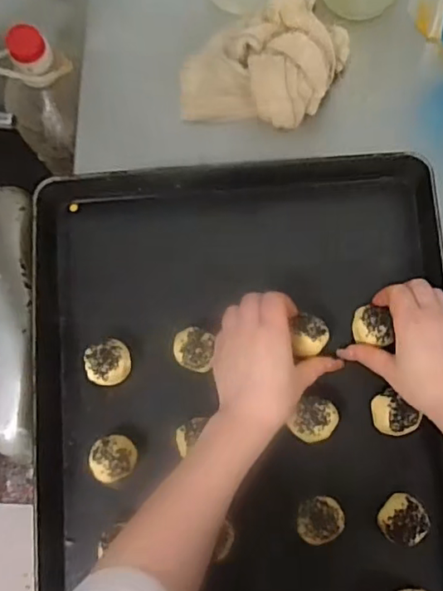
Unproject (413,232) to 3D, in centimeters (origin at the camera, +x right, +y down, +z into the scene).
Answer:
(19.9, -5.9, 56.3)

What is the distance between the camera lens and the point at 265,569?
1.644 ft

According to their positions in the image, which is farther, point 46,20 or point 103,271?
point 46,20

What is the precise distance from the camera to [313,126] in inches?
26.31

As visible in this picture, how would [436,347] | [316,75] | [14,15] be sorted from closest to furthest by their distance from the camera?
1. [436,347]
2. [316,75]
3. [14,15]

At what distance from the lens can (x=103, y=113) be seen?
67.2cm

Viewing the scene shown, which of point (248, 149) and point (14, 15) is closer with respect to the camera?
point (248, 149)

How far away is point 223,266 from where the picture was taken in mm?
609

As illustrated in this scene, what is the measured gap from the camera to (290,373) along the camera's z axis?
472 mm

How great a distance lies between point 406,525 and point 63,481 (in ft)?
1.077

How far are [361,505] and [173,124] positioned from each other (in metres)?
0.473

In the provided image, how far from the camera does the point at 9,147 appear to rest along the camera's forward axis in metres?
0.978

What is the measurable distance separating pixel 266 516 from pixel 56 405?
23.2 centimetres

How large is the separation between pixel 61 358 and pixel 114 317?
6.7cm

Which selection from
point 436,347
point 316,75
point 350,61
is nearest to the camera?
point 436,347

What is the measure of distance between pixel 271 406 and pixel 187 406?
139 millimetres

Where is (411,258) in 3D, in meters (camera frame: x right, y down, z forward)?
(0.198, -0.033, 0.561)

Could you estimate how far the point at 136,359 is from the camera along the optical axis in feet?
1.889

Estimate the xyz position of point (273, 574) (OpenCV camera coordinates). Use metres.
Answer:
(0.052, 0.275, 0.499)

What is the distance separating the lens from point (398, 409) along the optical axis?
0.484 metres

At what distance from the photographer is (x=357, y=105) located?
64.8 cm

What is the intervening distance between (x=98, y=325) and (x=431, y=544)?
0.396 m

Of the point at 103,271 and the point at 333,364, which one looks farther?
the point at 103,271
